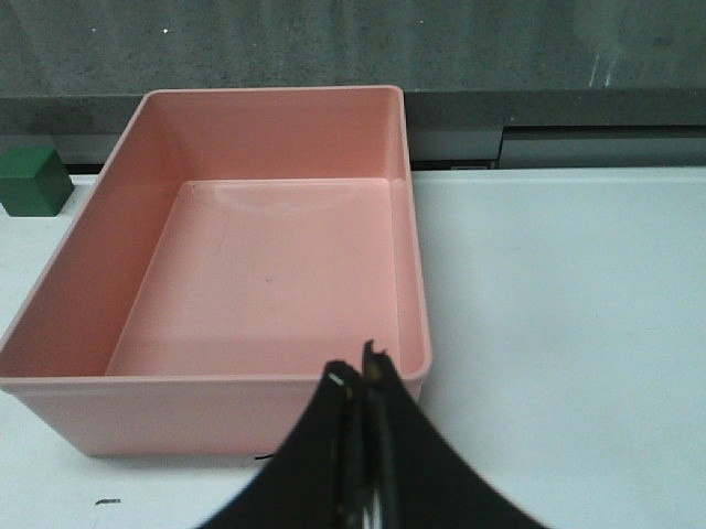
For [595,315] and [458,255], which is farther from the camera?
[458,255]

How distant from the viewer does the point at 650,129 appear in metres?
0.559

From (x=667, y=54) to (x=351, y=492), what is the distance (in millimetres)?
632

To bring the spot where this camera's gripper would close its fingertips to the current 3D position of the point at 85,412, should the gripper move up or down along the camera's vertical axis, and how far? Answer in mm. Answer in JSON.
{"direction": "down", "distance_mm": 60}

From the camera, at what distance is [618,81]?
1.720ft

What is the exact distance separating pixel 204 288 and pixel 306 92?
204mm

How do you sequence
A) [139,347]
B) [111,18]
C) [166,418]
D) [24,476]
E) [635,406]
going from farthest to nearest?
[111,18]
[139,347]
[635,406]
[24,476]
[166,418]

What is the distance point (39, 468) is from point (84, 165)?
0.345 metres

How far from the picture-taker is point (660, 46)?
0.576 metres

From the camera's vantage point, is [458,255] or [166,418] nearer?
[166,418]

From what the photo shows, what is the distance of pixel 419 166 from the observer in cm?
60.0

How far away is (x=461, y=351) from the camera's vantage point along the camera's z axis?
1.367 ft

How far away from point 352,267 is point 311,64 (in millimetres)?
232

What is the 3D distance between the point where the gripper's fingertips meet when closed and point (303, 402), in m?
0.197

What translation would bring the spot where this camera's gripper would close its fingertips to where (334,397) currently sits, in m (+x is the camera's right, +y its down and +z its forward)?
(-0.006, -0.007, -0.022)

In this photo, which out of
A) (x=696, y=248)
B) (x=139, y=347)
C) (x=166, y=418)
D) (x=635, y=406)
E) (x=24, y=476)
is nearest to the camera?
(x=166, y=418)

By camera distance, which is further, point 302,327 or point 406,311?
point 302,327

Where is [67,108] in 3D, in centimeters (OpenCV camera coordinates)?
(-27.7, -14.1, 54.0)

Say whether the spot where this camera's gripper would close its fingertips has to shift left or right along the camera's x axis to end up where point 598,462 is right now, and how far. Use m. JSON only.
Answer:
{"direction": "right", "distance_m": 0.157}

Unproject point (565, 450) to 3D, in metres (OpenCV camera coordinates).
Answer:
(0.141, 0.130, 0.359)

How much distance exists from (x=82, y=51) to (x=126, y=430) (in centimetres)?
45.6

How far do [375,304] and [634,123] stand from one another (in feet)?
1.051

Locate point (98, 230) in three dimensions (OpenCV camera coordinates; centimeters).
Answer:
(-18.7, -1.6, 40.7)

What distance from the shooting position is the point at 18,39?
2.074 feet

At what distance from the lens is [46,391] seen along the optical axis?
0.970 feet

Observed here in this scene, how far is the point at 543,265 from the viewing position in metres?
0.480

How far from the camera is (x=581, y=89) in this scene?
514mm
